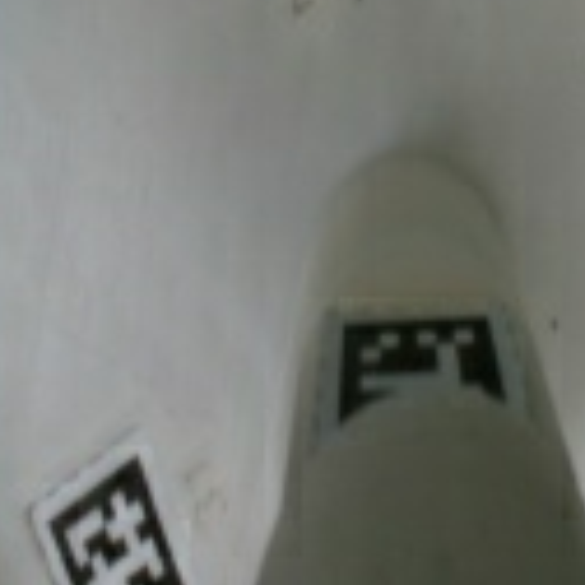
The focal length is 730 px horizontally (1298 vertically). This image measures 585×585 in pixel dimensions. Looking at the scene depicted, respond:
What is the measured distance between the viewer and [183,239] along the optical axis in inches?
5.58

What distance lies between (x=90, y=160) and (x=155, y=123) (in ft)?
0.04

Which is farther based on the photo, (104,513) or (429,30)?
(104,513)

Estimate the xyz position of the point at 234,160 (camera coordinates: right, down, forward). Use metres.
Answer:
(-0.011, -0.014, 0.138)

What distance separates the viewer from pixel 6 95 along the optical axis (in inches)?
5.53

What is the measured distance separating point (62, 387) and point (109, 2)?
44mm

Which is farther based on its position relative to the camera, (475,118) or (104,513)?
(104,513)

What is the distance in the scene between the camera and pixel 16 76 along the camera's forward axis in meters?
0.14

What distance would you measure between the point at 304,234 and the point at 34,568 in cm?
6.8

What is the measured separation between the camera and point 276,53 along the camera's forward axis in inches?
5.25

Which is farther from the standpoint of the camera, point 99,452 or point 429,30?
point 99,452

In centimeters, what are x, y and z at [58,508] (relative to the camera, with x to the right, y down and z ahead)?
(-4.6, 2.4, 15.4)

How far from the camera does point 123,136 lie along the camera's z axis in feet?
0.46

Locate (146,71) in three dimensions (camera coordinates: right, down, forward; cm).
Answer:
(-2.6, -2.2, 13.6)

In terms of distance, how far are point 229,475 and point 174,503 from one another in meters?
0.01

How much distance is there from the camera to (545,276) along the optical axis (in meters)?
0.14

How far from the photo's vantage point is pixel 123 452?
151 millimetres

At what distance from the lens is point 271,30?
0.13 m

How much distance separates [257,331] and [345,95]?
31 mm

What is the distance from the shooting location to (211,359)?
145 mm

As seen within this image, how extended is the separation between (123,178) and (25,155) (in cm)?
1.8
